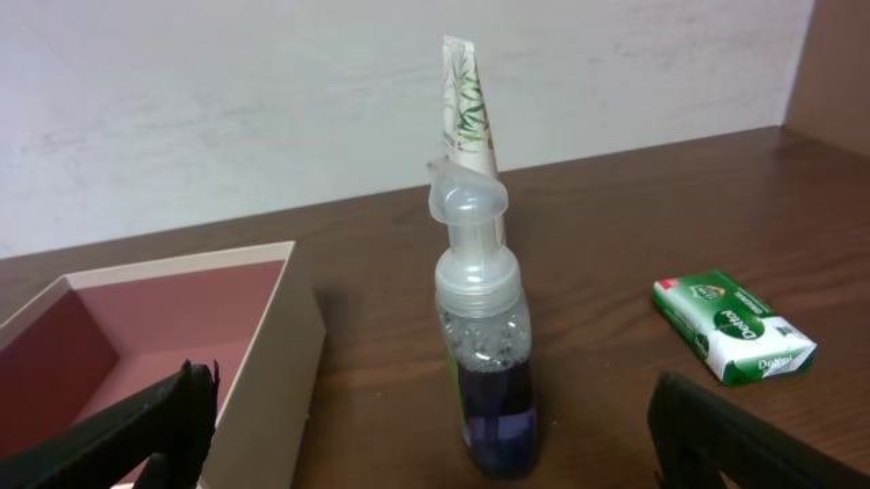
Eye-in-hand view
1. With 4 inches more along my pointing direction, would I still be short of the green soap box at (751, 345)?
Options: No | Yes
Yes
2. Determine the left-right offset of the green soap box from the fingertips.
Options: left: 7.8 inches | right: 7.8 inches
right: 7.8 inches
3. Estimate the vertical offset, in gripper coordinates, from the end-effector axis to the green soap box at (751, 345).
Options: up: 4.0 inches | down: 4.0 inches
down: 4.0 inches
